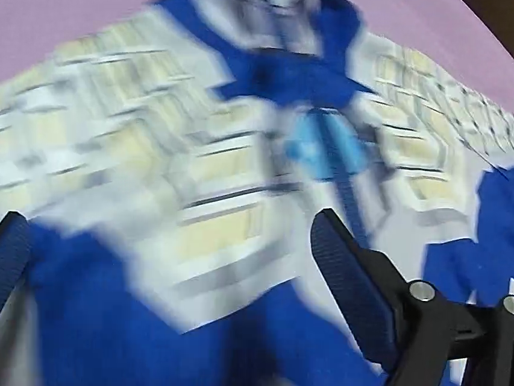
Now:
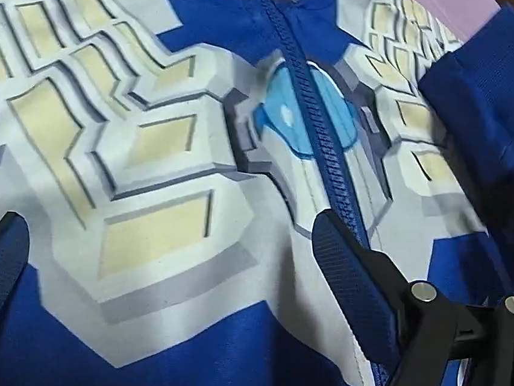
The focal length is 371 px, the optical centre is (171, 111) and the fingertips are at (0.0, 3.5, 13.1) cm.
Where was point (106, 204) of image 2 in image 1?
[177, 212]
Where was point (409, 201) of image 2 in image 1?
[405, 215]
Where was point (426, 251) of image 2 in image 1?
[421, 253]
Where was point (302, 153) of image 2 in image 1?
[321, 177]
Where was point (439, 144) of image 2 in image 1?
[434, 169]
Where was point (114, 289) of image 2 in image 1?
[184, 272]
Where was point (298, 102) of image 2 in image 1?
[318, 139]
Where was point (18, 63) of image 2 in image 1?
[108, 108]
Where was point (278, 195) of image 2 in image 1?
[305, 206]
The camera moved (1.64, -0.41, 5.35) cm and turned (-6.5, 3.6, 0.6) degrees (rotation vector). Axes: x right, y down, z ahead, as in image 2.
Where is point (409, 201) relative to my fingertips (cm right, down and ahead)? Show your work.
Same point in image 1: (405, 215)
Lens distortion: too large to triangulate
Depth by eye ≈ 15.0 cm
Right of the camera ≈ 11.6 cm
Down from the camera ≈ 4.4 cm
Offset = (right, down, depth) - fingertips = (11.6, 4.4, 15.0) - (0.0, 3.5, 13.1) = (11.6, 0.9, 1.9) cm
Between the fingers? no
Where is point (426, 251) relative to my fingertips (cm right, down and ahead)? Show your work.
Same point in image 1: (421, 253)
Lens distortion: too large to triangulate
Depth by eye ≈ 13.6 cm
Right of the camera ≈ 12.0 cm
Down from the camera ≈ 6.6 cm
Offset = (right, down, depth) - fingertips = (12.0, 6.6, 13.6) - (0.0, 3.5, 13.1) = (12.0, 3.1, 0.5) cm
Between the fingers? no
